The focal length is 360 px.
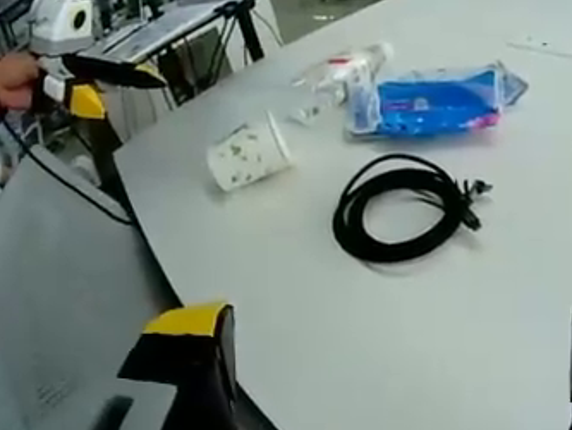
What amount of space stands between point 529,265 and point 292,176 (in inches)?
9.93

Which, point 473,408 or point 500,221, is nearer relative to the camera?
point 473,408

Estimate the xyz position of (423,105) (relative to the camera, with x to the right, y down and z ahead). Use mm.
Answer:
(145, -116, 354)

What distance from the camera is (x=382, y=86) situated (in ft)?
1.191

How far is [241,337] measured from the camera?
0.893 feet

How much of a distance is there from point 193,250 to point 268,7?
6.768 feet

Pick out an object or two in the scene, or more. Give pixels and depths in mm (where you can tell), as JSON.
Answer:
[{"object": "cup", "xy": [248, 157], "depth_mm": 367}, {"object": "cable", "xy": [402, 207]}]

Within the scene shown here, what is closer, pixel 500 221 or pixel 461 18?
pixel 500 221

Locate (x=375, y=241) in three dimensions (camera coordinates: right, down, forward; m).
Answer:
(0.069, 0.022, 0.280)

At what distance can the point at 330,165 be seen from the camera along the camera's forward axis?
1.243ft

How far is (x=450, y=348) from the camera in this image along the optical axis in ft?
0.669

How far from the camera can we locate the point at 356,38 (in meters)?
0.642

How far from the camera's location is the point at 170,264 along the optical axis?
362 millimetres

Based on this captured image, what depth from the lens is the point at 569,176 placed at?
24.4 cm

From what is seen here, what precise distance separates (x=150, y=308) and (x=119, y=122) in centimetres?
177.9

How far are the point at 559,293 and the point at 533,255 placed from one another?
0.038 m

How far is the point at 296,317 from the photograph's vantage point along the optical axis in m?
0.268

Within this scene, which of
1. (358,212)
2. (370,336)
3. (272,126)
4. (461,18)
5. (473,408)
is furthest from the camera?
(461,18)
